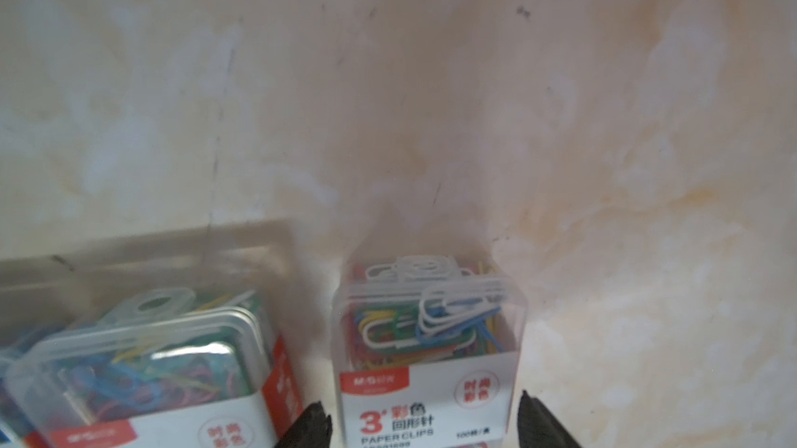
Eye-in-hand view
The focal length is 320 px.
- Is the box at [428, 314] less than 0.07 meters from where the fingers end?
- yes
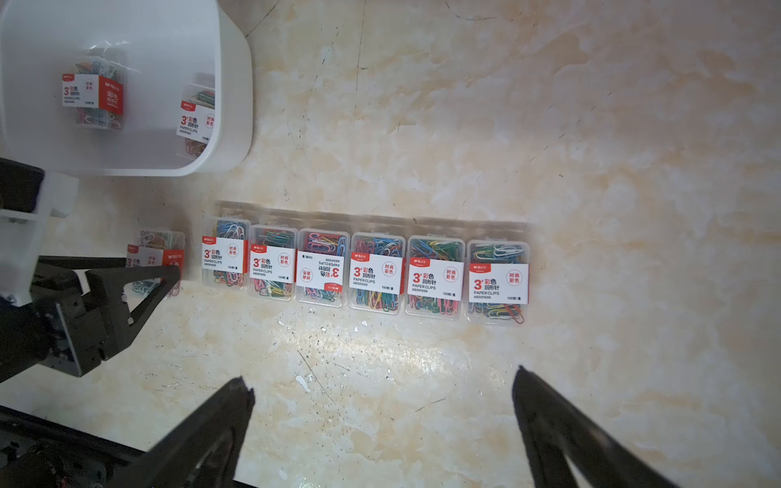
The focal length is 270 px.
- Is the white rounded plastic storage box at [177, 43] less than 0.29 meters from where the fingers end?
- no
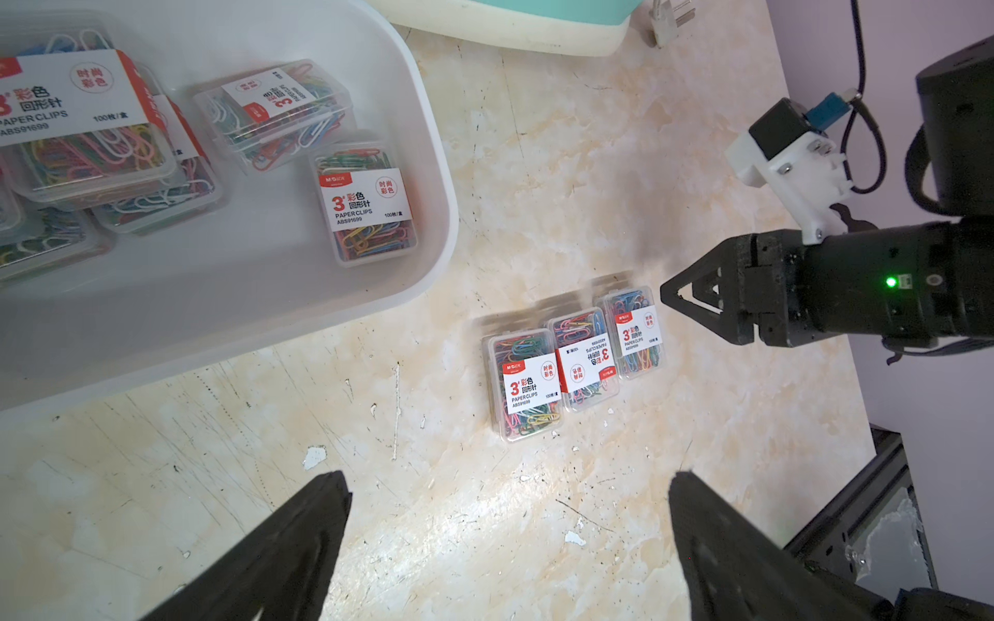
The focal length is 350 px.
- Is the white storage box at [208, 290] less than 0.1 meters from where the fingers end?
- no
